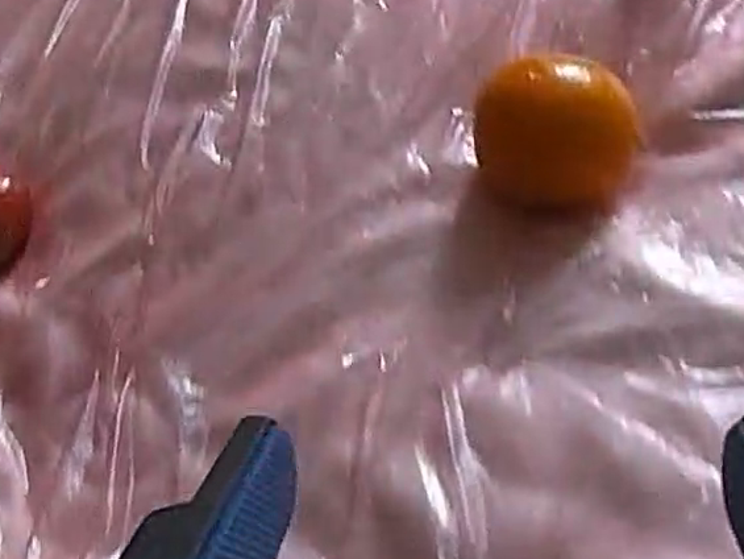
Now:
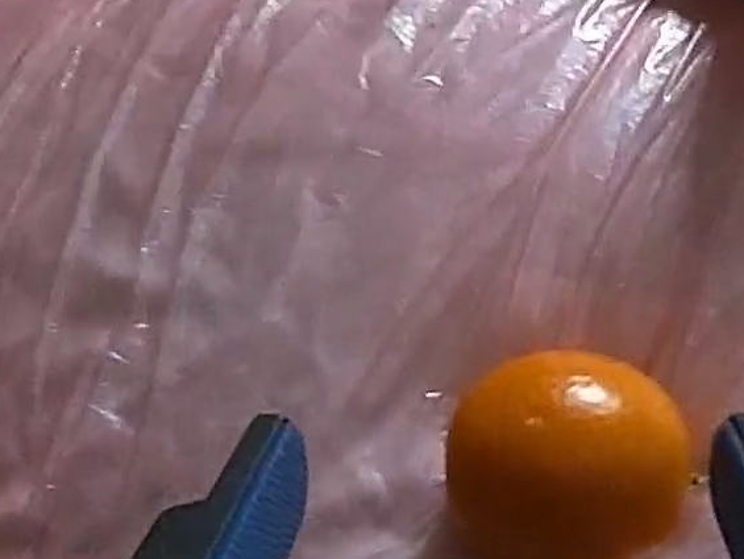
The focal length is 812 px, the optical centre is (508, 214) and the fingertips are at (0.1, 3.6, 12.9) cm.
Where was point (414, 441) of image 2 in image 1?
[443, 141]
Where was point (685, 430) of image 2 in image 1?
[633, 105]
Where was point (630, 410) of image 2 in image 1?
[596, 80]
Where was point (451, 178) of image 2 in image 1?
out of view
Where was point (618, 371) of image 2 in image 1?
[587, 63]
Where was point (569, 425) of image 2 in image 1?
[557, 82]
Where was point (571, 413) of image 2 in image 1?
[559, 78]
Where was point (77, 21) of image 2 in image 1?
out of view
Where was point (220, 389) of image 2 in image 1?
[298, 123]
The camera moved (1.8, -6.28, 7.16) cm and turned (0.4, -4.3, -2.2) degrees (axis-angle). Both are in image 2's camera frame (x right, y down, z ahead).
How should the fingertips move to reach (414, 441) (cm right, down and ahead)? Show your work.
Match in image 1: (443, 141)
Lens distortion: small
Corrected for the turn = (443, 141) rotated by (-0.4, 4.3, 2.2) degrees = (507, 146)
Parallax in y = 146 − 441 = -295 px
Pixels from centre = 146 − 214 = -68 px
Depth = (focal length × move down − pixels from centre × move ahead) ÷ parallax = (812 × (-6.28) − (-68) × 7.16) ÷ (-295) = (-5099.36 − (-486.88)) ÷ (-295) = -4612.48 ÷ (-295) = 15.6 cm
Right of the camera ≈ -1.9 cm
Down from the camera ≈ 4.5 cm
Offset = (right, down, depth) − fingertips = (-1.9, 4.5, 15.6) − (0.1, 3.6, 12.9) = (-2.0, 0.9, 2.7) cm
Between the fingers? no
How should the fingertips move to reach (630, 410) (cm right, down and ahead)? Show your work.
Match in image 1: (596, 80)
Lens distortion: small
Corrected for the turn = (596, 80) rotated by (-0.4, 4.3, 2.2) degrees = (663, 89)
Parallax in y = 89 − 410 = -321 px
Pixels from centre = 89 − 214 = -125 px
Depth = (focal length × move down − pixels from centre × move ahead) ÷ parallax = (812 × (-6.28) − (-125) × 7.16) ÷ (-321) = (-5099.36 − (-895)) ÷ (-321) = -4204.36 ÷ (-321) = 13.1 cm
Right of the camera = (x − centre x) × depth ÷ focal length = (630 − 508) × 13.1 ÷ 812 = 2.0 cm
Down from the camera = (y − centre y) × depth ÷ focal length = (410 − 214) × 13.1 ÷ 812 = 3.2 cm
Offset = (right, down, depth) − fingertips = (2.0, 3.2, 13.1) − (0.1, 3.6, 12.9) = (1.9, -0.4, 0.2) cm
Between the fingers? yes
